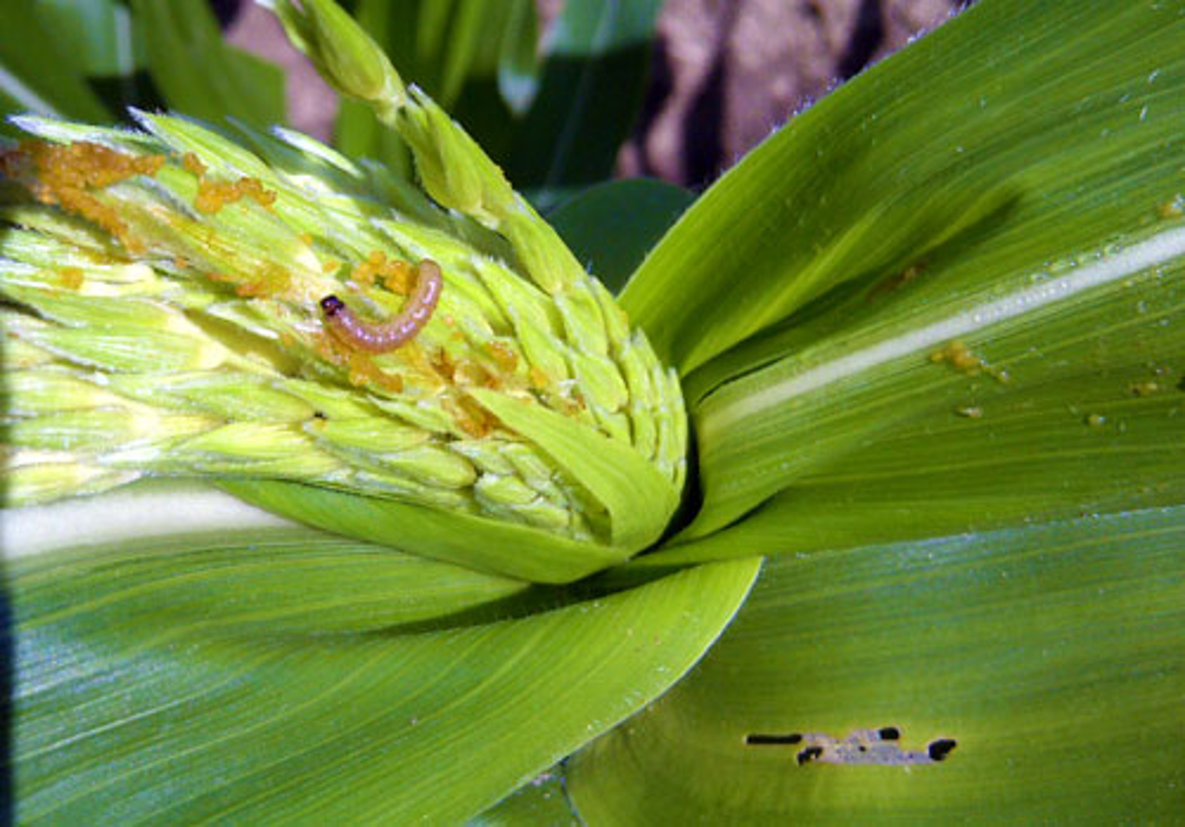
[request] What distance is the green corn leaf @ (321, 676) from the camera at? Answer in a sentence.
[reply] From the look of it, the green corn leaf @ (321, 676) is 12.4 cm from the camera.
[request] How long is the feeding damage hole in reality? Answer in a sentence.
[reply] The object referred to as the feeding damage hole is roughly 2.1 cm long.
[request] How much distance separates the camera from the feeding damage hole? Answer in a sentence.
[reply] Seen from the camera, the feeding damage hole lies at a depth of 13.0 cm.
